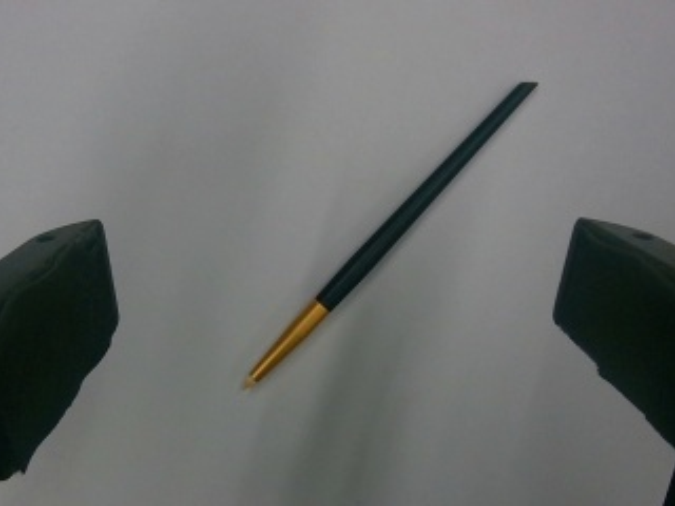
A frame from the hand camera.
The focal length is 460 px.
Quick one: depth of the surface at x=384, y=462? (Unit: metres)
About 0.164m.

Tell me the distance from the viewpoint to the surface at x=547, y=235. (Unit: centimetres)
About 16.9cm.

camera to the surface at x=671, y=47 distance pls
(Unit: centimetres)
About 17.2cm.

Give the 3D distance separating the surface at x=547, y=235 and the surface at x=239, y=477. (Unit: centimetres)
About 14.1cm.

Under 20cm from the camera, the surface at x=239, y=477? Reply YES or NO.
YES.

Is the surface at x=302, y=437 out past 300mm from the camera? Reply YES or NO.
NO.

